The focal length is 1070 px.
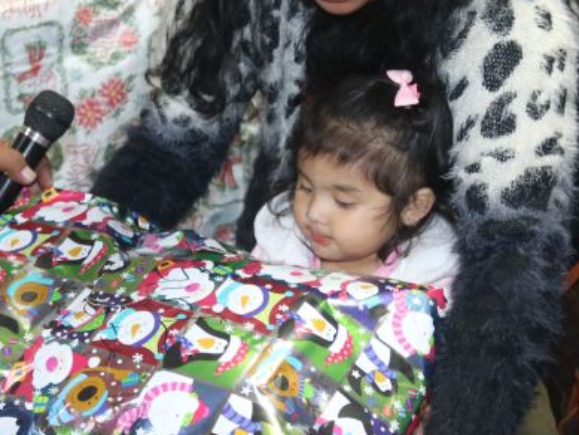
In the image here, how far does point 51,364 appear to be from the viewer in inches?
39.2

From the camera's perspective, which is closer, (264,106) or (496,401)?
(496,401)

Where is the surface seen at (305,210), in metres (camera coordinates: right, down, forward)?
(0.02, -0.01, 1.42)

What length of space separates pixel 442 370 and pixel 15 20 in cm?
93

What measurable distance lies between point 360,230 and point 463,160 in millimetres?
232

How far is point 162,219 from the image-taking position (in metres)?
1.43

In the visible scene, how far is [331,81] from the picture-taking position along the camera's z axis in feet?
4.65

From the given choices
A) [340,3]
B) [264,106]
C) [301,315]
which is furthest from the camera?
[264,106]

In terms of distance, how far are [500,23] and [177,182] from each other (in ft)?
1.58

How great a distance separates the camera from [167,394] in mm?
950

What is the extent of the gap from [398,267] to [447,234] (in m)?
0.08

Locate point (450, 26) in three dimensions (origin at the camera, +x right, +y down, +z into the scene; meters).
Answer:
(0.19, -0.23, 1.25)

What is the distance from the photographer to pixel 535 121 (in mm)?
1174

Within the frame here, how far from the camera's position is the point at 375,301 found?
104 cm

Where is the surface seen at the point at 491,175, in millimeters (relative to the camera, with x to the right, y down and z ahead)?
(221, -47, 1175)

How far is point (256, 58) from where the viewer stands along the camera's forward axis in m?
1.43

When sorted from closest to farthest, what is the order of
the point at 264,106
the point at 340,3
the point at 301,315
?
the point at 301,315, the point at 340,3, the point at 264,106

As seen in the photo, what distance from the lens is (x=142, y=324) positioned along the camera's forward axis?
102 cm

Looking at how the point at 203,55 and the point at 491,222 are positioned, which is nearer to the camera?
the point at 491,222

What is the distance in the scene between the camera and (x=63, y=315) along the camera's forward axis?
105cm

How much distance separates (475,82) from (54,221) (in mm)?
496

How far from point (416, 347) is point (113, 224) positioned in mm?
384
